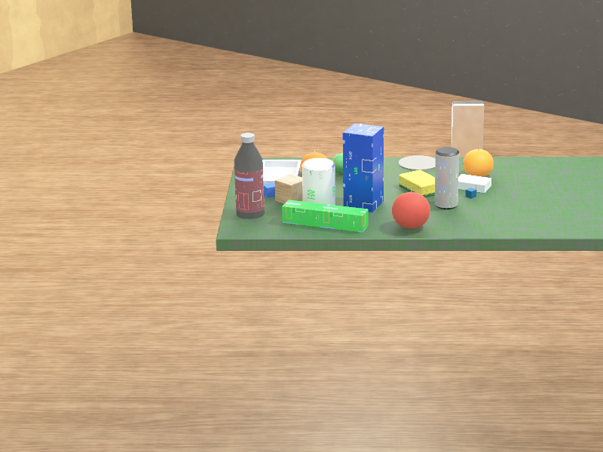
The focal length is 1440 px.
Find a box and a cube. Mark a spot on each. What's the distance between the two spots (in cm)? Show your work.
Box: at (363, 166), depth: about 320.1 cm
Cube: at (289, 188), depth: about 326.5 cm
Difference across the image: about 17.3 cm
Depth difference = 326.5 - 320.1 = 6.4 cm
Straight-line distance = sqrt(difference across the image^2 + depth difference^2) = sqrt(17.3^2 + 6.4^2) = 18.4 cm
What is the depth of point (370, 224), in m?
3.168
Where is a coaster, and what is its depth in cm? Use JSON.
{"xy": [417, 163], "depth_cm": 351.5}
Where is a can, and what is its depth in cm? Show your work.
Position in the image: (319, 181)
Edge pixels: (318, 158), (318, 203)
Size in the image = 203 - 158 = 45 px
Physical size: about 10.1 cm
Distance = focal length * physical size / size in the image = 1440 * 10.1 / 45 = 323.2 cm
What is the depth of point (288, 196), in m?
3.275
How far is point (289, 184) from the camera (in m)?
3.261
